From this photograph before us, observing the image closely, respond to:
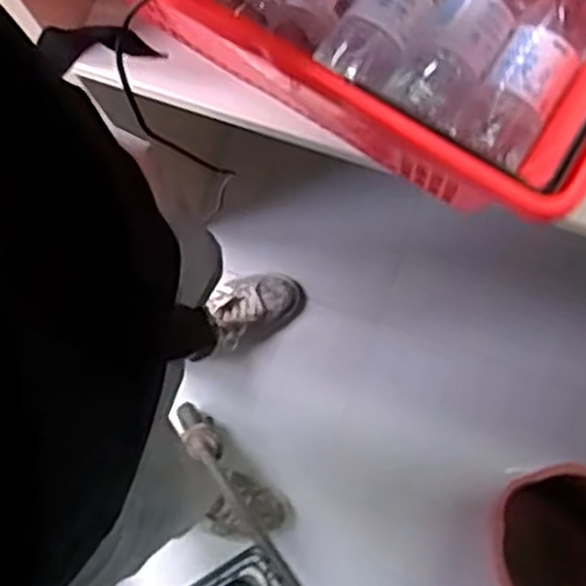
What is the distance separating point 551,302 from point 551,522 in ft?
1.156

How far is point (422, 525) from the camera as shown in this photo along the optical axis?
1.364 m

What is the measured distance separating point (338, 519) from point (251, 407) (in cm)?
23.9

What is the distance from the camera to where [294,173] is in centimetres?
145.9

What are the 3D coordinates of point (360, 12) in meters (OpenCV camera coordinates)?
(0.056, -0.236, 0.630)

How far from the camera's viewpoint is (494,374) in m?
1.387

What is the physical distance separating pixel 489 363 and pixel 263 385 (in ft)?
1.322

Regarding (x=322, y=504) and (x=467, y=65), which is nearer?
(x=467, y=65)

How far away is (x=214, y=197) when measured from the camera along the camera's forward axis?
0.973 metres

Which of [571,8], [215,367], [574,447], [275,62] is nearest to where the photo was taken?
[275,62]

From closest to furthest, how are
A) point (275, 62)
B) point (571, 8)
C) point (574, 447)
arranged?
point (275, 62) → point (571, 8) → point (574, 447)

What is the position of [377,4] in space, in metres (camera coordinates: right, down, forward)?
(0.071, -0.241, 0.626)

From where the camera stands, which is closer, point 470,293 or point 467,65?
point 467,65

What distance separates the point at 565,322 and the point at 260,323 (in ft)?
1.720

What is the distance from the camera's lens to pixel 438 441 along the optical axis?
1.399 meters

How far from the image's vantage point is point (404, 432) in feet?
4.644

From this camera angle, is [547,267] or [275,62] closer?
[275,62]

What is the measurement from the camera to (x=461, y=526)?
4.425 feet

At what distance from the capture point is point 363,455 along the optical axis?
55.78 inches

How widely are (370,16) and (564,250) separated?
0.809m

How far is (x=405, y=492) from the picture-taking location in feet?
4.539

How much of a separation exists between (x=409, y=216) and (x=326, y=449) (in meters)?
0.440

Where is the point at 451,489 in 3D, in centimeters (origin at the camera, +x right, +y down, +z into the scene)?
(26.8, 32.4, 136.9)
